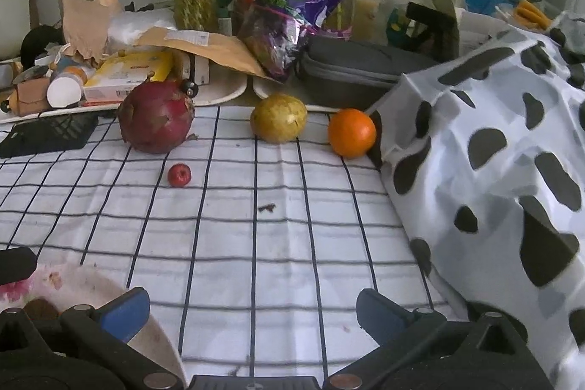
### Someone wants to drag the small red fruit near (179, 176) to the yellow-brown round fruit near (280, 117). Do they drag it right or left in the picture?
Right.

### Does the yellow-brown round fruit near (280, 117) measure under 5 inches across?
Yes.

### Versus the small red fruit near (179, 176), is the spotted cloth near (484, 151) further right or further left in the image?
Right.

